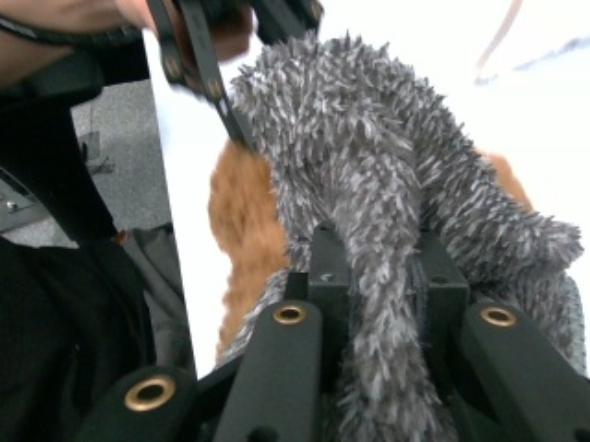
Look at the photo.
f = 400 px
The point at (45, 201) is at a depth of 53.2cm.
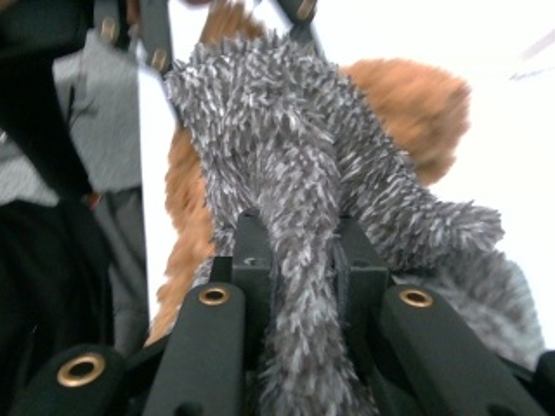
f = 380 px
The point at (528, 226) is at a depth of 24.2cm.
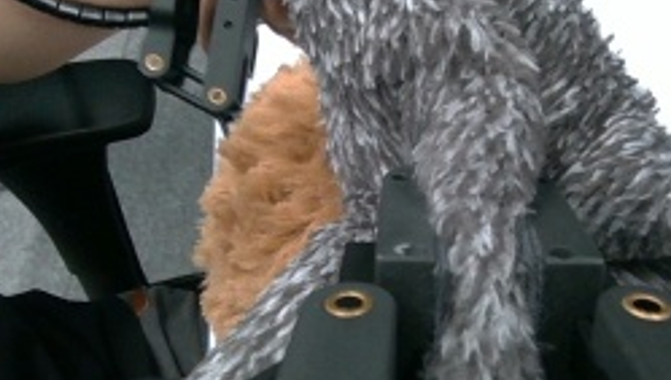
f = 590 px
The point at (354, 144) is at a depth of 11.0cm.
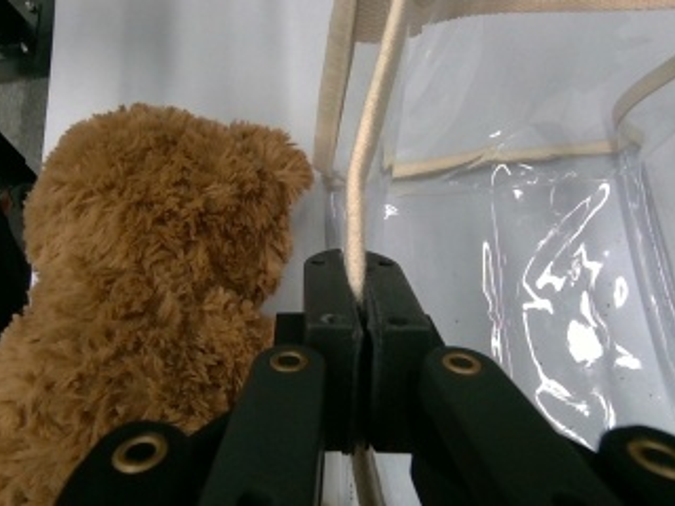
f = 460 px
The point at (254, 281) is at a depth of 21.5cm.
